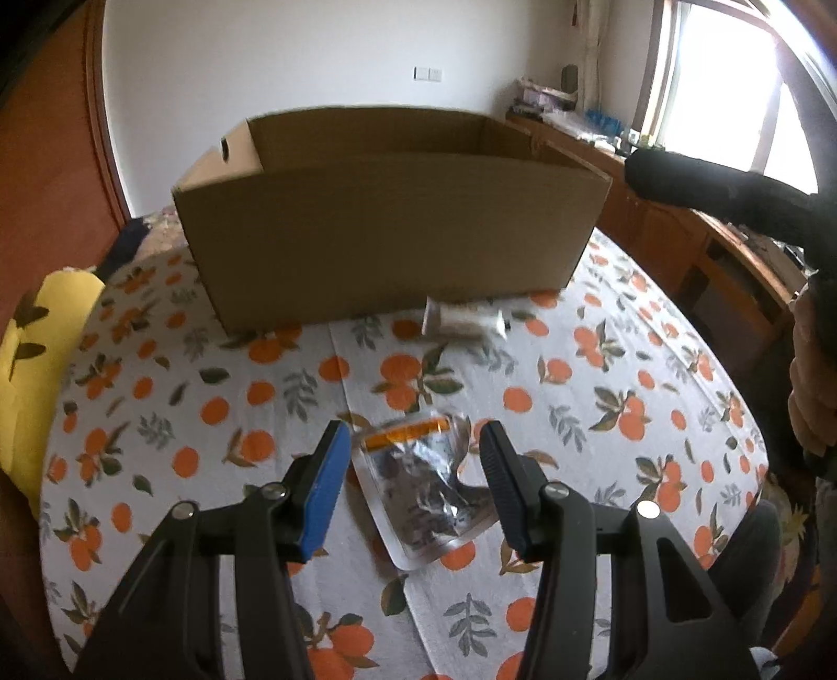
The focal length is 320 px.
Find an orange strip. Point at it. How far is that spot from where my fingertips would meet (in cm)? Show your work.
Where the fingertips would meet: at (415, 430), depth ~ 13.1 cm
Orange strip: at (406, 433), depth ~ 17.1 cm
Ahead = object depth - fingertip depth = 17.1 - 13.1 = 4.0 cm
Right of the fingertips ~ -0.5 cm
Down from the fingertips ~ 1.2 cm
Distance = sqrt(ahead**2 + right**2 + down**2) = sqrt(4.0**2 + (-0.5)**2 + 1.2**2) = 4.2 cm
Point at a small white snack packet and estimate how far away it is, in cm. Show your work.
Position in the image: (461, 320)
Opposite edges: (422, 317), (508, 329)
Span in pixels = sqrt((508 - 422)**2 + (329 - 317)**2) = 87 px
Actual span ~ 6.4 cm
Depth = focal length * actual span / span in pixels = 320 * 6.4 / 87 = 23.5 cm
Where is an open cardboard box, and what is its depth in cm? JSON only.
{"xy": [387, 230], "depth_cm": 18.6}
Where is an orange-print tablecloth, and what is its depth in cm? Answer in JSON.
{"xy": [208, 408], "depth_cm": 17.6}
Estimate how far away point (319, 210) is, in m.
0.16
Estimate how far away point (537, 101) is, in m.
1.44
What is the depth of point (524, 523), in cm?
7.0
